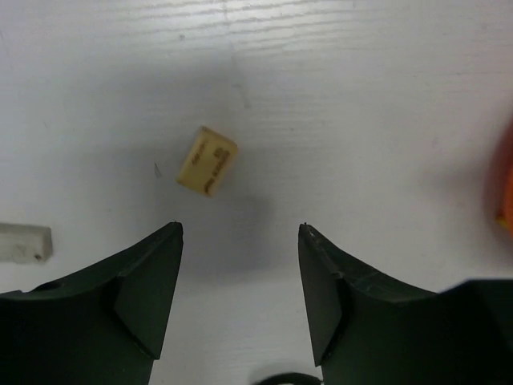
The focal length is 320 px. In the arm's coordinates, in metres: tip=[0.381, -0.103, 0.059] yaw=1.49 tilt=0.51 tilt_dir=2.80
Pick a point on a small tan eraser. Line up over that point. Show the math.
Small tan eraser: at (212, 152)
Going straight down, the gripper lands at: (231, 195)
Error right in the picture ≈ -0.009 m
Error up in the picture ≈ 0.030 m
Picture right, in the arm's axes = (cos(yaw), sin(yaw)) = (cos(1.49), sin(1.49)) = (0.081, 0.997)
Picture up, in the arm's axes = (-sin(yaw), cos(yaw)) = (-0.997, 0.081)
Move = error right * picture right + error up * picture up = -0.009 * (0.081, 0.997) + 0.030 * (-0.997, 0.081) = (-0.031, -0.007) m
Target = tip + move = (0.381, -0.103) + (-0.031, -0.007) = (0.350, -0.110) m
Distance to move = sqrt((-0.031)^2 + (-0.007)^2) = 0.032 m
Lined up before the move (within 0.02 m)? 0.032 >= 0.02, so no
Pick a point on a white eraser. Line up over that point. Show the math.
White eraser: at (26, 244)
Going straight down, the gripper lands at: (231, 195)
Error right in the picture ≈ -0.120 m
Error up in the picture ≈ -0.022 m
Picture right, in the arm's axes = (cos(yaw), sin(yaw)) = (cos(1.49), sin(1.49)) = (0.081, 0.997)
Picture up, in the arm's axes = (-sin(yaw), cos(yaw)) = (-0.997, 0.081)
Move = error right * picture right + error up * picture up = -0.120 * (0.081, 0.997) + (-0.022) * (-0.997, 0.081) = (0.012, -0.121) m
Target = tip + move = (0.381, -0.103) + (0.012, -0.121) = (0.393, -0.224) m
Distance to move = sqrt(0.012^2 + (-0.121)^2) = 0.122 m
Lined up before the move (within 0.02 m)? 0.122 >= 0.02, so no
